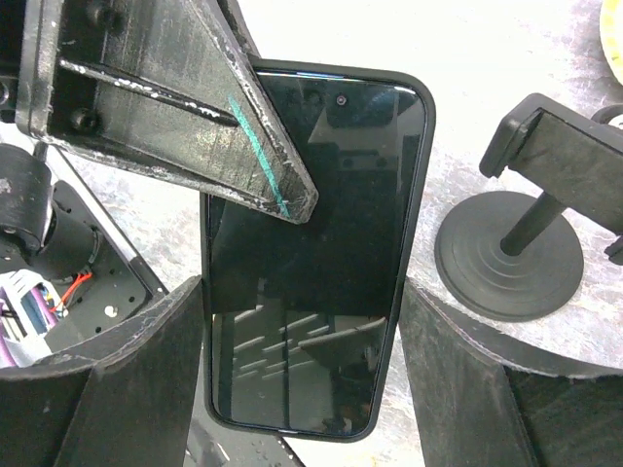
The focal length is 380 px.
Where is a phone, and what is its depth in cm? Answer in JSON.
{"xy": [304, 299], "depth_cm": 14.2}
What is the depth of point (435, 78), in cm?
40.3
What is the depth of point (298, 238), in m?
0.134
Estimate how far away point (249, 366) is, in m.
0.154
